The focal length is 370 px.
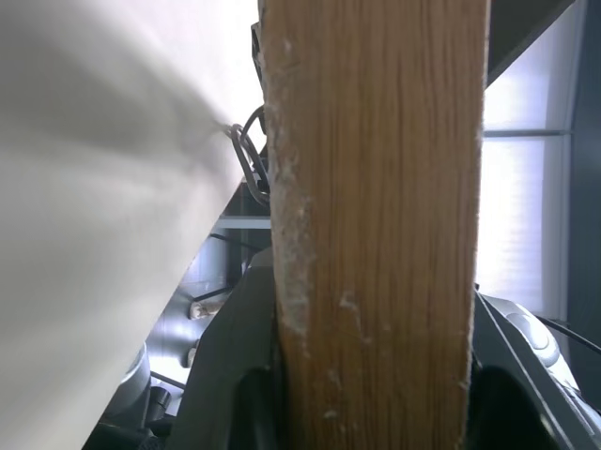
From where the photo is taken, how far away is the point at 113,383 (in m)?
0.155

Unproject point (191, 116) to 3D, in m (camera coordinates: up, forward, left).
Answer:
(0.063, 0.210, 0.062)

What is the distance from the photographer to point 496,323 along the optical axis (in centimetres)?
7.1

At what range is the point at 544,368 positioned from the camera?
6.4 centimetres

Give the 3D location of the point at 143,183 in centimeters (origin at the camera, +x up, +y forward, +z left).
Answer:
(1.9, 16.3, 7.0)

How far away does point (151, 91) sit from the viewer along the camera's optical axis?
6.55 inches

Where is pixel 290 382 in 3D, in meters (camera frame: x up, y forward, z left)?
(-0.026, 0.060, 0.002)

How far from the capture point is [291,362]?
0.197 ft

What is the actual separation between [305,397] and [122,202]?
0.121 metres

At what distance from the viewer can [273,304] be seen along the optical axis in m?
0.068

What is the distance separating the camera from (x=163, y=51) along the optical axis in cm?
17.5

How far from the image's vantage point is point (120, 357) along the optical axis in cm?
15.7

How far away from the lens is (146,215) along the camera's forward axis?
0.168 meters
